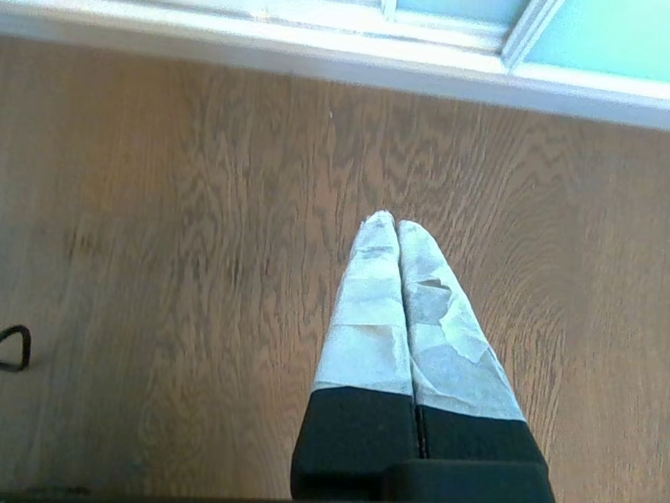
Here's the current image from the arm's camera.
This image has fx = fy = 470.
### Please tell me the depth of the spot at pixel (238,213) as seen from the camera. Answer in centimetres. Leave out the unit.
63.4

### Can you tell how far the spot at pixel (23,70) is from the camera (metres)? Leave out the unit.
0.659

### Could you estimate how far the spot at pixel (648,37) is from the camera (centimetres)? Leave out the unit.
47.2

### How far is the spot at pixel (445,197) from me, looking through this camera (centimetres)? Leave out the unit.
63.0

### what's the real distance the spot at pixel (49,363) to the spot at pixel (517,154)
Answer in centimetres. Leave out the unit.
68.2

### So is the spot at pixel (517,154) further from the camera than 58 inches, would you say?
No.

